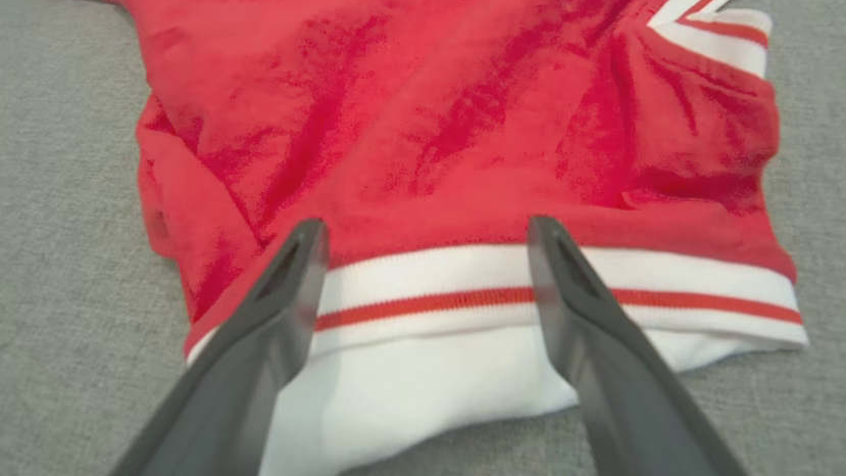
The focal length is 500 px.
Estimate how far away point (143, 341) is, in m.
0.15
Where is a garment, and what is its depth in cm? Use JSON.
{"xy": [450, 92], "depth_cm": 15.7}
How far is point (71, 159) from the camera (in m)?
0.20
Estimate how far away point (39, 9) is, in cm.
30.1
